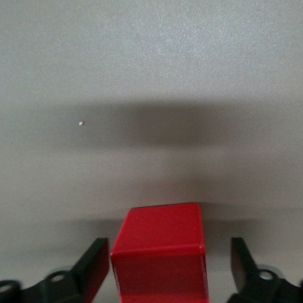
How far is the red block @ (160, 252) from me, looking through this camera (cm)? -> About 12.7 cm.
If I wanted my jaws lined up with the red block @ (160, 252), how far would I slide sideways (cm)? -> 0.2 cm left.
